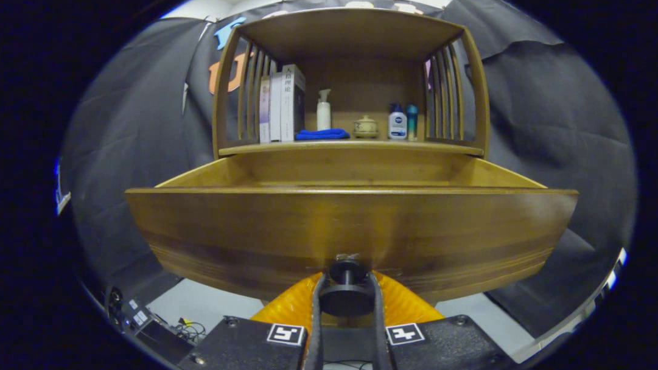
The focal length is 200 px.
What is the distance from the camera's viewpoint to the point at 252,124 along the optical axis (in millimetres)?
503

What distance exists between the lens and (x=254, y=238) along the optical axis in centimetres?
14.1

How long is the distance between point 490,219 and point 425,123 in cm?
58.2

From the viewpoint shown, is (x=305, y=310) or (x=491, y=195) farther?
(x=491, y=195)

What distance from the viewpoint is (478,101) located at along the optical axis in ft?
0.920

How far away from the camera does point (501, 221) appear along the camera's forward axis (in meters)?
0.119

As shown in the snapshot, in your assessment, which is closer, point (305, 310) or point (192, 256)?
point (305, 310)

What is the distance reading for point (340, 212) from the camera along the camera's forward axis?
0.129m

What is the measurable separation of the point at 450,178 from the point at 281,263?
0.416 meters

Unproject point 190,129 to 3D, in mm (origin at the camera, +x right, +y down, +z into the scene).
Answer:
(-872, -404, 940)

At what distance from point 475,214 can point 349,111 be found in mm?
598

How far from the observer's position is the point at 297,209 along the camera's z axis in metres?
0.131

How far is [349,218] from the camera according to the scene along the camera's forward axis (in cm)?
13.0

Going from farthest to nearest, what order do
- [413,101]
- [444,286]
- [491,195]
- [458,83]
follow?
1. [413,101]
2. [458,83]
3. [444,286]
4. [491,195]

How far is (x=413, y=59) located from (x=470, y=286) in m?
0.766

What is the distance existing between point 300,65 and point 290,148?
505 millimetres

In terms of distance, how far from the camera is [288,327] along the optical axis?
62mm

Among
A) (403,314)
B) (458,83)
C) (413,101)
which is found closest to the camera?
(403,314)

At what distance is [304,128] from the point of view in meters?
0.643

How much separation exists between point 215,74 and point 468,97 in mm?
1461

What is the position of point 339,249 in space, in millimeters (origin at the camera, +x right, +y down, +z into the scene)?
(7, 54, 137)

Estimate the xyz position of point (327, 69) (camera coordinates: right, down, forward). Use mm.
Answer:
(-20, -477, 587)
